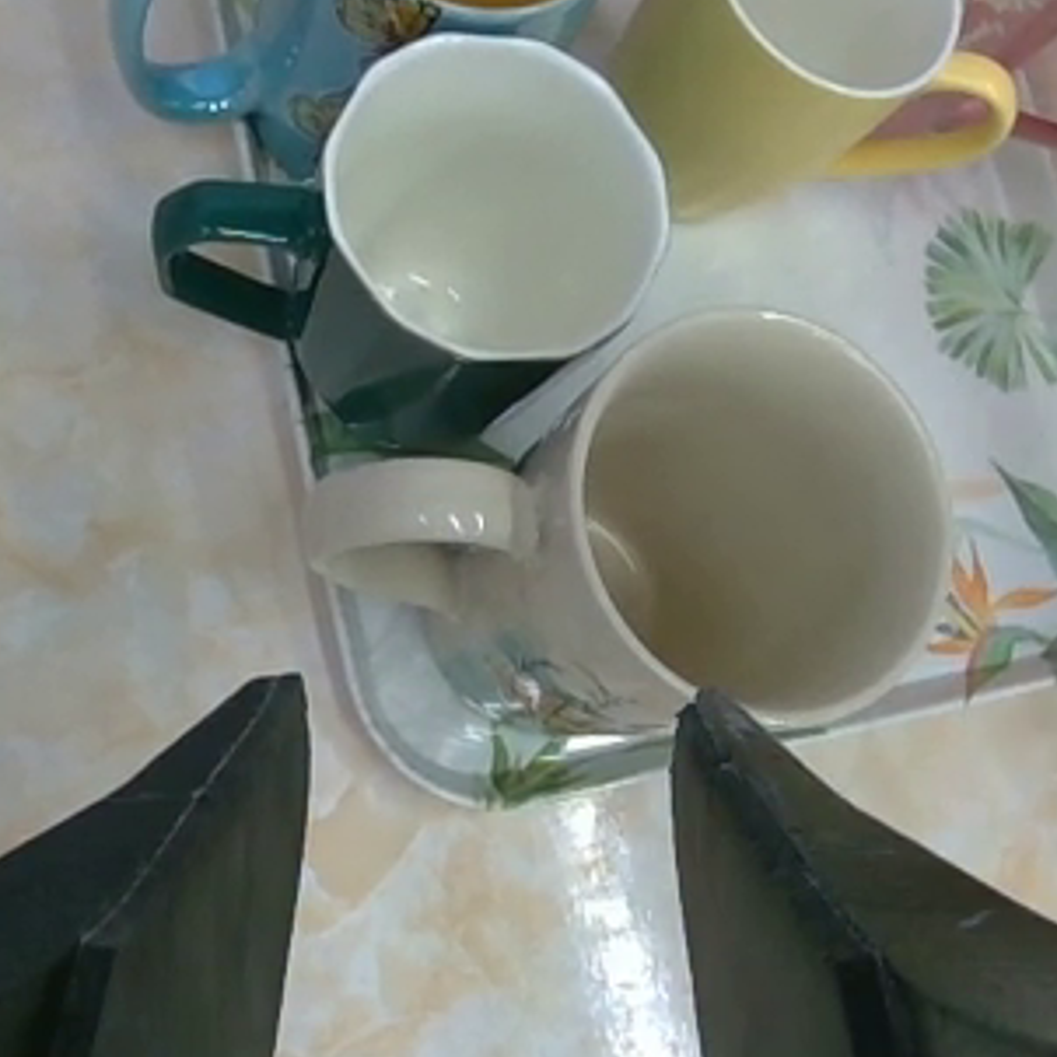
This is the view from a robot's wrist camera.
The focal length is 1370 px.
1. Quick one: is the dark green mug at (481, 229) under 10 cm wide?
yes
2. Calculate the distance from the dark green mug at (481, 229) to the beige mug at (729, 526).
10.3 cm
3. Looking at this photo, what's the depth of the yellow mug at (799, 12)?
41.1 cm
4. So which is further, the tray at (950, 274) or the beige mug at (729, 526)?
the tray
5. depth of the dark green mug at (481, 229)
34.6 cm
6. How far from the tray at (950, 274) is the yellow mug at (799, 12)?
13.4 cm
